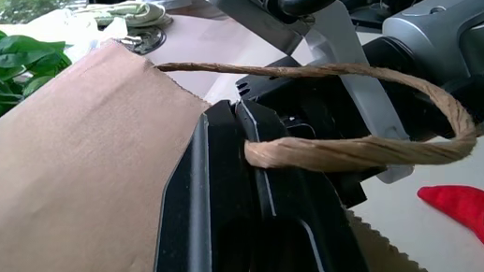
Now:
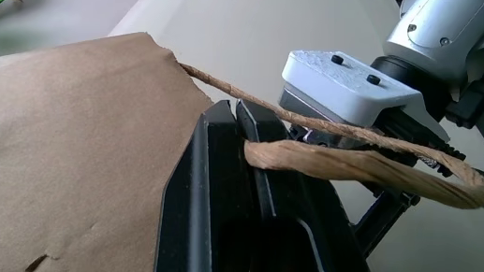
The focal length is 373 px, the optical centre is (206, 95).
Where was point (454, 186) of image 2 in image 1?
on the gripper
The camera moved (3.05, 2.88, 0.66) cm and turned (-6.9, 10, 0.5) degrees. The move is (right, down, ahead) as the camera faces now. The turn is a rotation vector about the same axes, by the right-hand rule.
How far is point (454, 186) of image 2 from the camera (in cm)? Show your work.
In image 1: it moves with the camera, so can't triangulate
Depth by eye ≈ 6.6 cm
